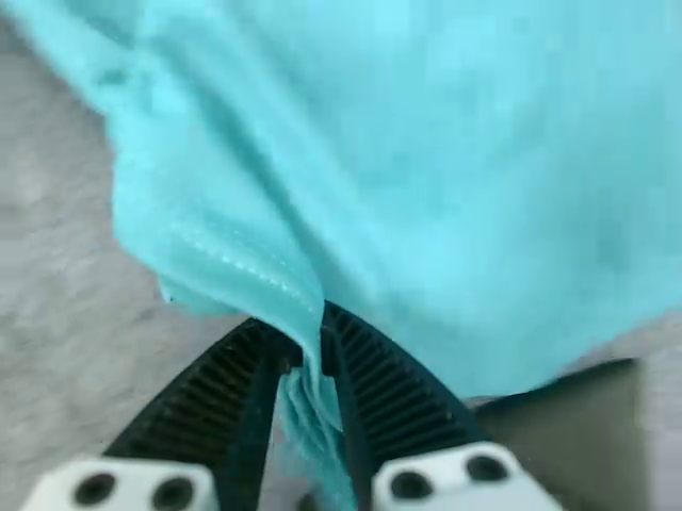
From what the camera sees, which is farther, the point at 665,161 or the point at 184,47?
the point at 665,161

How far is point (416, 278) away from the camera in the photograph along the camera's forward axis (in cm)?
15.5

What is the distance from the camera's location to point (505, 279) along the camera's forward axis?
158mm

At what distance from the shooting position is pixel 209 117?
0.129 metres

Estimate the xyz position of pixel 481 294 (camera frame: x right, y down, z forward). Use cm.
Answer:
(4.8, 1.5, 15.9)

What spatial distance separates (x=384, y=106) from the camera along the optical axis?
13.7cm

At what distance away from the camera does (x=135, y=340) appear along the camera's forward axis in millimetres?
158

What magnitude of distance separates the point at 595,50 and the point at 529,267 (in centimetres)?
6.7

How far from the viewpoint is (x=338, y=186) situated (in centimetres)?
14.3

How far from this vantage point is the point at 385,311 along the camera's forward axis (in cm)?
15.7

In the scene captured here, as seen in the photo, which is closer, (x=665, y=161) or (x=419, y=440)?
(x=419, y=440)

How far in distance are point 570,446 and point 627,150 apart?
0.113 m

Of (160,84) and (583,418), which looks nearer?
(160,84)

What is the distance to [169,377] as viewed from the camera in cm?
16.5

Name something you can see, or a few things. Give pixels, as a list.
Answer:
- teal fabric [310, 367]

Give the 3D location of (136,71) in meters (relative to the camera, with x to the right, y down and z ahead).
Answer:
(-0.050, -0.045, 0.123)

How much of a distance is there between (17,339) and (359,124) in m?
0.125

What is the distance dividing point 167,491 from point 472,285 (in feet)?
0.367
